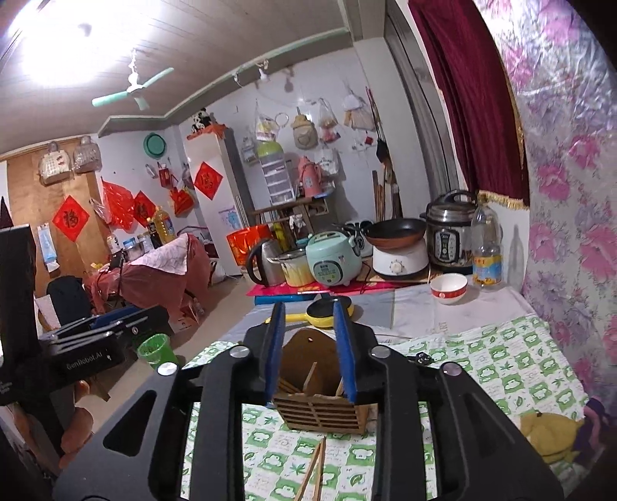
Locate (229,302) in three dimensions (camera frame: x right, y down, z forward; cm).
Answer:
(-78.0, 55.0, 219.2)

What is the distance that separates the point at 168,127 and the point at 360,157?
2.607 m

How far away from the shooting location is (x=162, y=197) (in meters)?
2.566

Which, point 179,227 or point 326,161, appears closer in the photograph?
point 326,161

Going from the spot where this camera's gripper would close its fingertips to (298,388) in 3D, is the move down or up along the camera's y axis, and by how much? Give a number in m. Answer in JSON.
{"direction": "down", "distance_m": 0.212}

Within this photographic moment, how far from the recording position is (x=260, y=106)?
7.531 feet

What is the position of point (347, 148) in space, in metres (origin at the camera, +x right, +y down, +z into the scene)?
(0.393, -0.990, 2.241)

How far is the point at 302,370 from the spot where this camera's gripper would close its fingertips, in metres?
0.280

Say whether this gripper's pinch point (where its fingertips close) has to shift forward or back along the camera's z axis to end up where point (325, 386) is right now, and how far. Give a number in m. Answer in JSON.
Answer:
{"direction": "forward", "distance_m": 0.216}

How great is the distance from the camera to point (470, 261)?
0.718m

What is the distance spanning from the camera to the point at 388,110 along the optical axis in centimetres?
182.7

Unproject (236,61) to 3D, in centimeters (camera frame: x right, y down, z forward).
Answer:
(-68.6, -174.6, 165.8)

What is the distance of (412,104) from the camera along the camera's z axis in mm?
1787

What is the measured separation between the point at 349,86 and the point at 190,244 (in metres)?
2.146

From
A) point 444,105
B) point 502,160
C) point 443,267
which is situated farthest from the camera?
point 444,105

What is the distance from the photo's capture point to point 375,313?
70.3cm

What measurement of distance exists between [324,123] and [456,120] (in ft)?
5.573

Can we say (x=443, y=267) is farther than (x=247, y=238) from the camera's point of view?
No

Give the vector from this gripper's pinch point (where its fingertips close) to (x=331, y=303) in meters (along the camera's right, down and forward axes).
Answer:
(0.073, 0.149, 0.629)

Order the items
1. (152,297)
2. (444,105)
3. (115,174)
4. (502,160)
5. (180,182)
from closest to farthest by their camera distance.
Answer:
(502,160) < (444,105) < (152,297) < (115,174) < (180,182)

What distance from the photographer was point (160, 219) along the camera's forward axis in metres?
1.686

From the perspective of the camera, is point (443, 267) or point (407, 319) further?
point (443, 267)

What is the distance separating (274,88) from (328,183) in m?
1.269

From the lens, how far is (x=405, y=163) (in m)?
1.972

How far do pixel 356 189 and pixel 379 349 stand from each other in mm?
2421

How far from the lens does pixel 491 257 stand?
0.545 metres

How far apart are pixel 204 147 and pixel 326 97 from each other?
1.404 metres
